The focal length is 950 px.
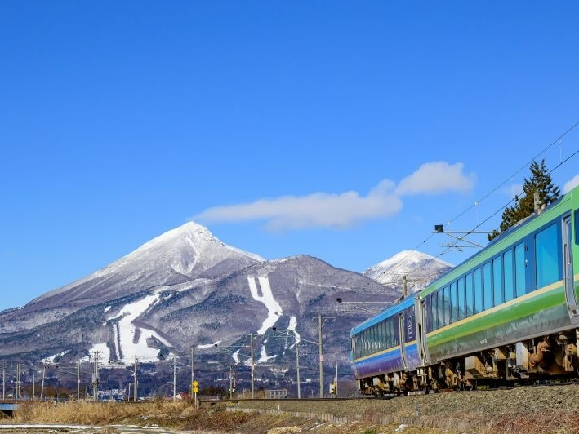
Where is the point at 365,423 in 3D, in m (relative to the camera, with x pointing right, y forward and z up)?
(2.03, 25.23, -5.53)

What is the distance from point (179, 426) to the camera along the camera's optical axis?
68.7 m

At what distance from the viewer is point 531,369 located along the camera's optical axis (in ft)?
72.5

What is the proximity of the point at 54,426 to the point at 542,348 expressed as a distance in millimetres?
60821

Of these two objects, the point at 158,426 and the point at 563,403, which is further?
the point at 158,426

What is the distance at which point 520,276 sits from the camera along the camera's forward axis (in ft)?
72.3

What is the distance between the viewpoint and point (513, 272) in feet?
74.5

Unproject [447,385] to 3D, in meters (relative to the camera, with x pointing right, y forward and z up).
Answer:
(5.47, 32.54, -5.83)

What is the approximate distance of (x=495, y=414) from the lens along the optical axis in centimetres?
1599

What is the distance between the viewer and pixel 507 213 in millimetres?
51190

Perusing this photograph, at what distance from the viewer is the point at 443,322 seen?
103ft

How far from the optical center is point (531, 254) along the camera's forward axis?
69.8 feet

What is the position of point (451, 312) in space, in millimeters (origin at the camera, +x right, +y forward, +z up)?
(5171, 30164, -3070)

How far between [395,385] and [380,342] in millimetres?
3563

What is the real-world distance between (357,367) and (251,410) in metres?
8.87

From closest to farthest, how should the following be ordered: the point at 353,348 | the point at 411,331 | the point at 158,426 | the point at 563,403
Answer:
1. the point at 563,403
2. the point at 411,331
3. the point at 353,348
4. the point at 158,426

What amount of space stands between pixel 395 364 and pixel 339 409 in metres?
7.12

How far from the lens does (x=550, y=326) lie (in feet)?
65.4

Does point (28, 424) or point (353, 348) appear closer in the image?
point (353, 348)

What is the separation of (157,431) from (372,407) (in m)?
32.7

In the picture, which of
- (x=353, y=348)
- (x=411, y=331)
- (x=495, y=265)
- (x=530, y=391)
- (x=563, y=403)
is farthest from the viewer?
(x=353, y=348)

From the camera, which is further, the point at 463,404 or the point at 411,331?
the point at 411,331

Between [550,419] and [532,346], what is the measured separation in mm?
9450
